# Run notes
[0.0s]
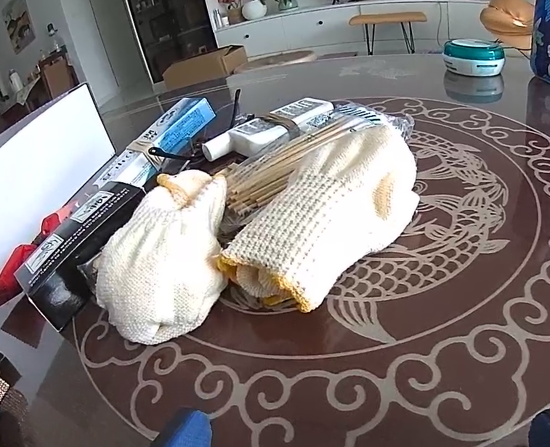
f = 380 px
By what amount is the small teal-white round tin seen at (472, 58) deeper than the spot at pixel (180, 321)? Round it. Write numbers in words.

Nineteen centimetres.

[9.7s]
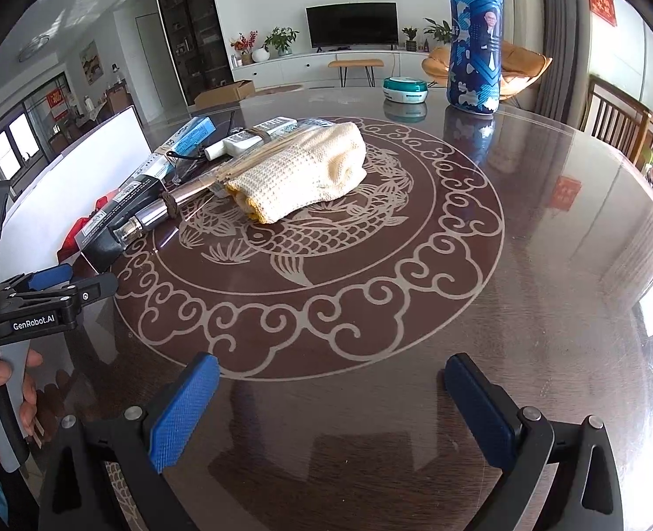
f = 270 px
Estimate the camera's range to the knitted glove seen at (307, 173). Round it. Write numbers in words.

Eighteen centimetres.

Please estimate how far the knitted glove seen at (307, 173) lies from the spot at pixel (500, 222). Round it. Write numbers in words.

Fifteen centimetres.

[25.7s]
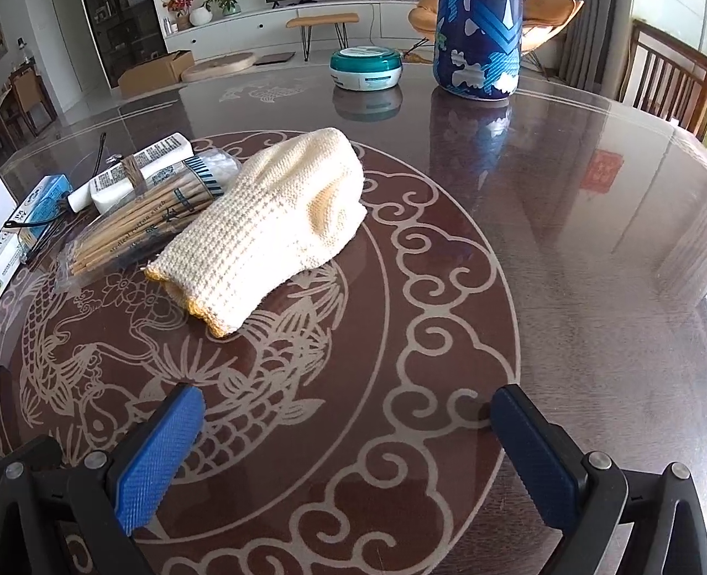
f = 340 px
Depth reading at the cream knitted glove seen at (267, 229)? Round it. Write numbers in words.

Thirteen centimetres.

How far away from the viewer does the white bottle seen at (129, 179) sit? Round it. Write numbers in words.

Twenty centimetres.

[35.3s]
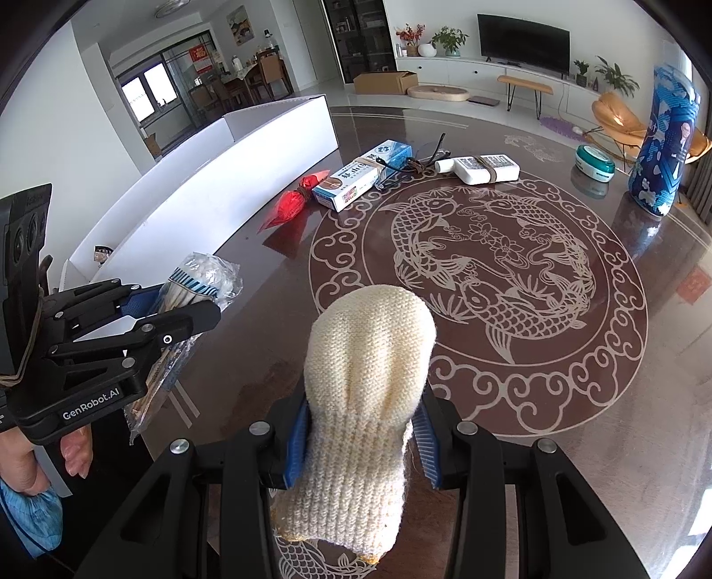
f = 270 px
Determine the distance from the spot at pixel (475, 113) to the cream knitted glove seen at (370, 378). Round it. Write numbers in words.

Two hundred thirty-eight centimetres.

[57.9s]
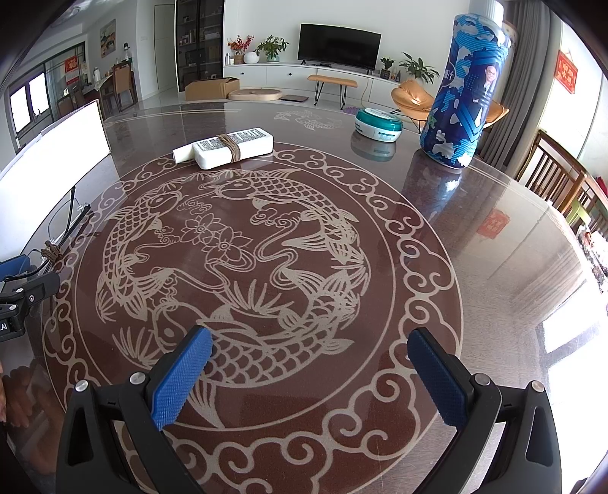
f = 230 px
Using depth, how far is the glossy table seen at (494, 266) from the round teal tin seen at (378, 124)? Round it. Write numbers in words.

Twenty-four centimetres.

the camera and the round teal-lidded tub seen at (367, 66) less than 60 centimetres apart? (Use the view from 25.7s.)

Yes.

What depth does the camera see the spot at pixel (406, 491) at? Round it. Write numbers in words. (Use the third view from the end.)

Ten centimetres.

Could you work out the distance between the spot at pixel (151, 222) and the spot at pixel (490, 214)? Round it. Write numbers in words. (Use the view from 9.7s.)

Twenty-eight centimetres.

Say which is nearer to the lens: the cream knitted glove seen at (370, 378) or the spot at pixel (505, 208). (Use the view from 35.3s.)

The cream knitted glove seen at (370, 378).

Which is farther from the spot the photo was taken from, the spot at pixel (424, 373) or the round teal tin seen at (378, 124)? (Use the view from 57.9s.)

The round teal tin seen at (378, 124).

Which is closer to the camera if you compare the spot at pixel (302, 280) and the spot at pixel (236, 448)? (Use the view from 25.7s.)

The spot at pixel (236, 448).

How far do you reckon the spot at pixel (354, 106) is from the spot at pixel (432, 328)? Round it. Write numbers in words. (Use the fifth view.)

Two hundred sixty-eight centimetres.

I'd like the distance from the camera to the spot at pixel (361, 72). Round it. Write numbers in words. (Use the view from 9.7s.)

Two hundred ten centimetres.

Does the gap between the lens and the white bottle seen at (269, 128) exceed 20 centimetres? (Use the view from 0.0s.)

Yes.

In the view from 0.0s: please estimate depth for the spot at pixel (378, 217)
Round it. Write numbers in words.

Seventeen centimetres.

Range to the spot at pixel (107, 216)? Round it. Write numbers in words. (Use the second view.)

Nineteen centimetres.

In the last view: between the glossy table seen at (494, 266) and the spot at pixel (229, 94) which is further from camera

The spot at pixel (229, 94).

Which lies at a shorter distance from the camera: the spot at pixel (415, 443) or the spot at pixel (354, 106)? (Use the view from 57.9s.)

The spot at pixel (415, 443).

